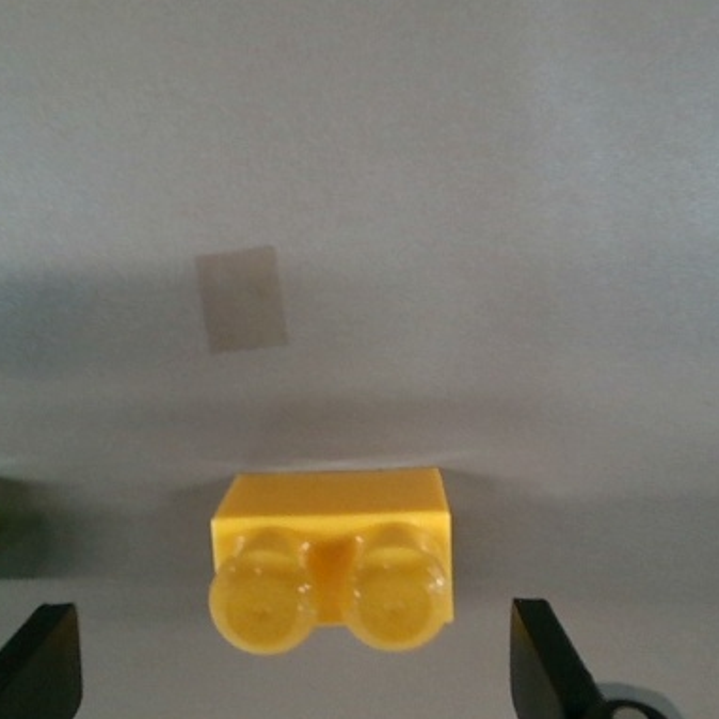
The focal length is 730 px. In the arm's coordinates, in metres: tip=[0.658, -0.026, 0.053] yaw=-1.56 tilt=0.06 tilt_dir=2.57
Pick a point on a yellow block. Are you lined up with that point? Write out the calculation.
Yellow block: at (315, 548)
Where the gripper would land: (302, 597)
Gap right in the picture ≈ 0.001 m
Gap up in the picture ≈ 0.004 m
Picture right, in the arm's axes = (cos(yaw), sin(yaw)) = (cos(-1.56), sin(-1.56)) = (0.011, -1.000)
Picture up, in the arm's axes = (-sin(yaw), cos(yaw)) = (1.000, 0.011)
Move = gap right × picture right + gap up × picture up = 0.001 × (0.011, -1.000) + 0.004 × (1.000, 0.011) = (0.004, -0.001) m
New position = tip + move = (0.658, -0.026) + (0.004, -0.001) = (0.662, -0.027) m
Length of the move = √(0.004² + (-0.001)²) = 0.004 m
Lined up (within 0.02 m)? 0.004 < 0.02, so yes
